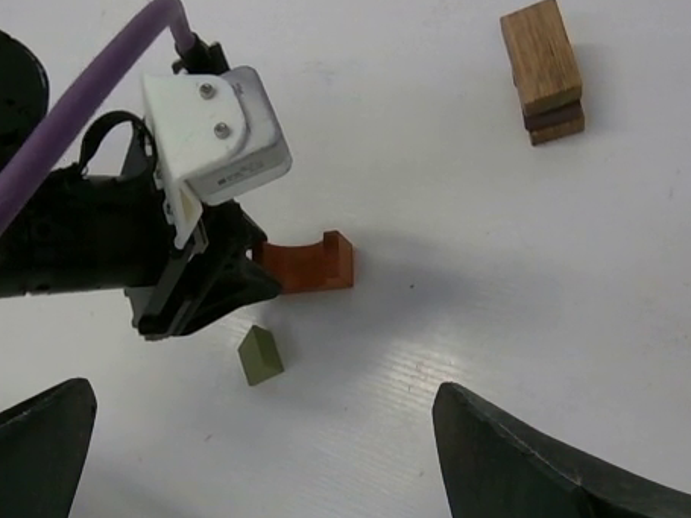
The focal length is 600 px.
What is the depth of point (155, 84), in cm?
23.1
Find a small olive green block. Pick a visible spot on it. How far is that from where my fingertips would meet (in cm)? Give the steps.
Where the fingertips would meet: at (260, 395), depth ≈ 14.9 cm
Small olive green block: at (260, 356), depth ≈ 38.4 cm
Forward = object depth - fingertip depth = 38.4 - 14.9 = 23.5 cm
Right of the fingertips ≈ -0.9 cm
Down from the fingertips ≈ 0.5 cm
Total distance = √(forward² + right² + down²) = √(23.5² + (-0.9)² + 0.5²) = 23.5 cm
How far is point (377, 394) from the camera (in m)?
0.364
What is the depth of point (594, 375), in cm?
31.6
